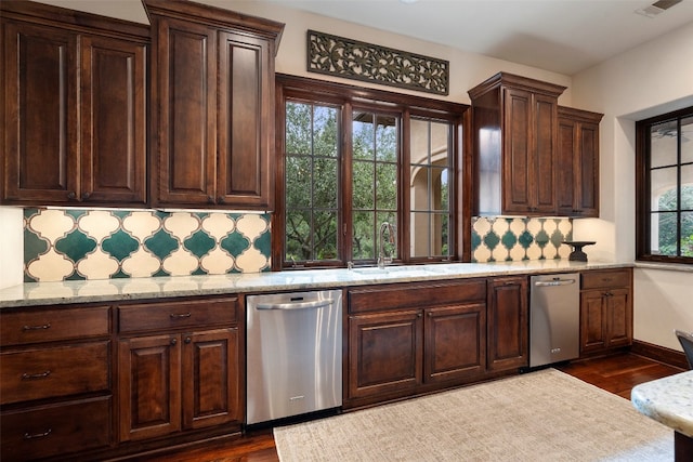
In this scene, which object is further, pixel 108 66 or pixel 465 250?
pixel 465 250

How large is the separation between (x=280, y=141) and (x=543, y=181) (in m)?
2.52

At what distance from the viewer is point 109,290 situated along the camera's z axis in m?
1.96

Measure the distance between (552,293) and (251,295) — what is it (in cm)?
259

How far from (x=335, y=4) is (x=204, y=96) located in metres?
1.37

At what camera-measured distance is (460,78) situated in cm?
353

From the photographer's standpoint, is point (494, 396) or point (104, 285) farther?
point (494, 396)

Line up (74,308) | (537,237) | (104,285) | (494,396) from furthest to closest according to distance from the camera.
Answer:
(537,237) → (494,396) → (104,285) → (74,308)

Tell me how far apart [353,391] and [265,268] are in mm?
1123

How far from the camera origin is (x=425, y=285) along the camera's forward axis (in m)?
2.61

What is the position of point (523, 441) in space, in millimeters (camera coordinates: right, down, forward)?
(1050, 1252, 2070)

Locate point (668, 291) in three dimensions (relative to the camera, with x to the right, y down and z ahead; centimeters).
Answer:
(308, 58, 334)

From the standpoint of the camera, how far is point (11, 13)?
1.94 m

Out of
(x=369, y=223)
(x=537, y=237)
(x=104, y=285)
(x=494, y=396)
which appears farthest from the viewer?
(x=537, y=237)

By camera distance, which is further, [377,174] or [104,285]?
[377,174]

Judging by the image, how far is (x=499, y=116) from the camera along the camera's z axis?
3215 millimetres

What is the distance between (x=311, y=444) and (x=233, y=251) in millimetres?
1429

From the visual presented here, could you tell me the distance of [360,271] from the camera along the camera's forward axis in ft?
9.48

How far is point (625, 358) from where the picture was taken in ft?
11.3

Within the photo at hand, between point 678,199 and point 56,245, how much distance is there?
5247 millimetres

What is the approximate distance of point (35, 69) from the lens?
77.8 inches

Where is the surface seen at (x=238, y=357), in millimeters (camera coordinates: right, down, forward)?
(-653, 767, 2115)

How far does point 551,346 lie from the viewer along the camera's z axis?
3.11 m
